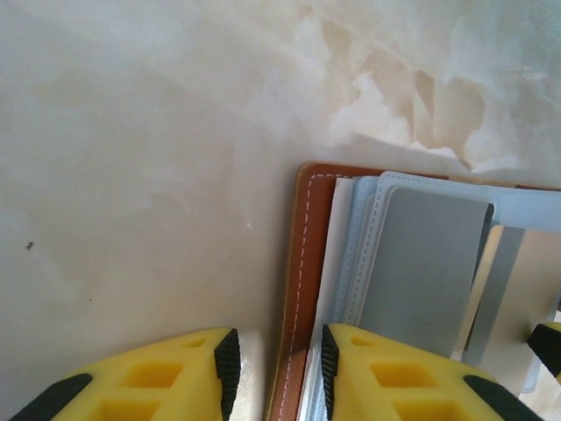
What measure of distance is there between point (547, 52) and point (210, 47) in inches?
5.52

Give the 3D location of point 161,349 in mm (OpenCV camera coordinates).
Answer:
(-24, 29, 74)

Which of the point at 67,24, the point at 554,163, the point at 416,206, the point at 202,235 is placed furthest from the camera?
the point at 554,163

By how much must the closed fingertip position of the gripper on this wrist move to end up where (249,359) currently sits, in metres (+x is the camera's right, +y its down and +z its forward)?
(-0.008, 0.006, 0.002)

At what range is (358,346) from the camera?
2.95 inches

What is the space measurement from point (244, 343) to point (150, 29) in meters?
0.078

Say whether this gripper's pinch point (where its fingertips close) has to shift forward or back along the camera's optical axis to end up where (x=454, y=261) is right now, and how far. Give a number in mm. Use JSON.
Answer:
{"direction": "forward", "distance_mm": 21}

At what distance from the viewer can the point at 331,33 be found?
0.087 meters

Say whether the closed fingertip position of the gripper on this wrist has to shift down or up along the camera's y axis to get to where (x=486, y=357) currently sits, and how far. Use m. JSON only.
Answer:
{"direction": "down", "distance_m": 0.025}

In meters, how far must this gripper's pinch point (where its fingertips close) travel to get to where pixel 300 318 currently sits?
0.008

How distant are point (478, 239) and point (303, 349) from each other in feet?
0.243

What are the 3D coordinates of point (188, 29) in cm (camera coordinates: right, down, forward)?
(-1.8, -3.8, 7.0)

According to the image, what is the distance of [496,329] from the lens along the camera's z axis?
0.139 metres

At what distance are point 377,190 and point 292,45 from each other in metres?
0.044

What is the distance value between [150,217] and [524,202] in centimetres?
14.6

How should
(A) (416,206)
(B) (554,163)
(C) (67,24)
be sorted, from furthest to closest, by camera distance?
(B) (554,163)
(A) (416,206)
(C) (67,24)

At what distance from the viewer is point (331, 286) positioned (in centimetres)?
9.6

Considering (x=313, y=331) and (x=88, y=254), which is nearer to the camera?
(x=88, y=254)

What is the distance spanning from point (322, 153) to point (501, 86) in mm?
84

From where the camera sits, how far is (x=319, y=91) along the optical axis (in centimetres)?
8.9

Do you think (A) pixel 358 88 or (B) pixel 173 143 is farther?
(A) pixel 358 88

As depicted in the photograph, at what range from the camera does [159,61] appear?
0.227 ft

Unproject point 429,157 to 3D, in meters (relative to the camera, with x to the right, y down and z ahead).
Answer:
(0.052, -0.019, 0.115)

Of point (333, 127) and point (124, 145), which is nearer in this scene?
point (124, 145)

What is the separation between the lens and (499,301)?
0.136m

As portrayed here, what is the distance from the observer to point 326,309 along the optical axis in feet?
0.318

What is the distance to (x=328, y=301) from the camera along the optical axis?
97 millimetres
